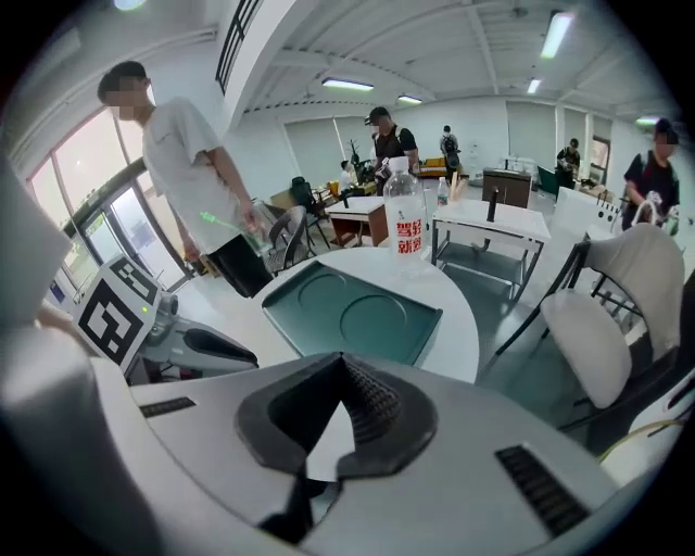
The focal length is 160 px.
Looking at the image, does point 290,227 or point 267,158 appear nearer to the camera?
point 290,227

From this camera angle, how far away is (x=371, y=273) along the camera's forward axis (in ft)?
1.231

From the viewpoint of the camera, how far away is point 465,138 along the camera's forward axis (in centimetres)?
340.8

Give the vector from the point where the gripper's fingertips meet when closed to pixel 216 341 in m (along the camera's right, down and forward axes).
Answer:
(-0.158, 0.035, 0.063)

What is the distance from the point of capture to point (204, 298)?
200.4cm

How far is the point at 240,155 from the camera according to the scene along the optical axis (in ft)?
8.510

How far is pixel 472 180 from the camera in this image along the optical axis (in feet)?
12.260

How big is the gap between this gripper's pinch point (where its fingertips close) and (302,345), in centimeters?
10.7

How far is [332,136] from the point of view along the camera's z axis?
3727mm

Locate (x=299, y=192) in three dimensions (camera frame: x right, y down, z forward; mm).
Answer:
(-1101, -1931, 3613)

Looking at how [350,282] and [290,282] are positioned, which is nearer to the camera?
[350,282]

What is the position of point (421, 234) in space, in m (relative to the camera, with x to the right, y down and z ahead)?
(0.137, -0.071, 0.273)

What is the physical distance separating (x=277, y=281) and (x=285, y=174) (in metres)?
3.925

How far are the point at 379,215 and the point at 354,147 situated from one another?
4.251m

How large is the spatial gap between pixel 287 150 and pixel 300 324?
172.40 inches

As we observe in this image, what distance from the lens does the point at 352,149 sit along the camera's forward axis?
4195 millimetres

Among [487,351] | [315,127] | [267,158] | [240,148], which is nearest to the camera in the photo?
[487,351]

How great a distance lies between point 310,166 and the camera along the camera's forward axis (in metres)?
3.704

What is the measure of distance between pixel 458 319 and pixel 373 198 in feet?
5.482

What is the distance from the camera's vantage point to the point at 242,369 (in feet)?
0.495

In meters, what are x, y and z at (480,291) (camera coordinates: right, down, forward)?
(0.996, 0.134, 1.003)

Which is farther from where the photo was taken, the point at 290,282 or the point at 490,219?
the point at 490,219

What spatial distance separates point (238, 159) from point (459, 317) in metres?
4.130

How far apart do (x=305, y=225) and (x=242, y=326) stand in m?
0.937

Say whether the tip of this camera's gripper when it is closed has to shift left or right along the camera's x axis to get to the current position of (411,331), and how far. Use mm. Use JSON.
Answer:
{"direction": "right", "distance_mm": 81}

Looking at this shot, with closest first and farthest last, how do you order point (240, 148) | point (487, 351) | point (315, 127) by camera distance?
point (487, 351) < point (240, 148) < point (315, 127)

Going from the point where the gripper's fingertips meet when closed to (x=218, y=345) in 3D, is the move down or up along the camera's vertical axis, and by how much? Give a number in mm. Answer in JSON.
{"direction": "down", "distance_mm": 40}
